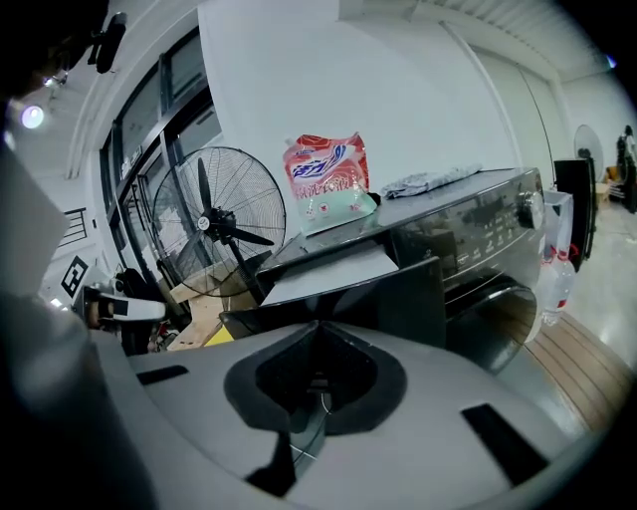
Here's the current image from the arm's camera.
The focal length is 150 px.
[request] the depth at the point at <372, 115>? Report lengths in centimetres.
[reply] 70.7 centimetres
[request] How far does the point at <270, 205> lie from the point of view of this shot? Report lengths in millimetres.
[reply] 728 millimetres
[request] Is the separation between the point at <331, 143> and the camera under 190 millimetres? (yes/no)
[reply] no
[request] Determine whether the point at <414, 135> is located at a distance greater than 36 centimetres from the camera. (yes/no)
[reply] yes
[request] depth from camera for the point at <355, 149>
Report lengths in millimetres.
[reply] 290 millimetres
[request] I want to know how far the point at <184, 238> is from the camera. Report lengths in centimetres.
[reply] 138.8 centimetres
